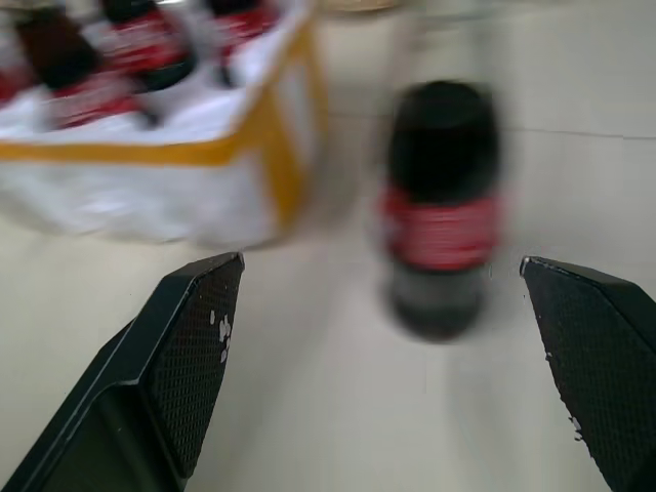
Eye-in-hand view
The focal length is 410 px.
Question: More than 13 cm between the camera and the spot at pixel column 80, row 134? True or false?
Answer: True.

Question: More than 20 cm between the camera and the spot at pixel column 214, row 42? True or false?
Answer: True.

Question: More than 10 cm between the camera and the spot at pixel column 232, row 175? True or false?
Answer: True.

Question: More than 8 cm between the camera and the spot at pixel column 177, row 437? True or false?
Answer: False.

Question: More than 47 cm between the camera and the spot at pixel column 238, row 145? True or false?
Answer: False.

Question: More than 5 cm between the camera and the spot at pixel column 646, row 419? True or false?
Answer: True.

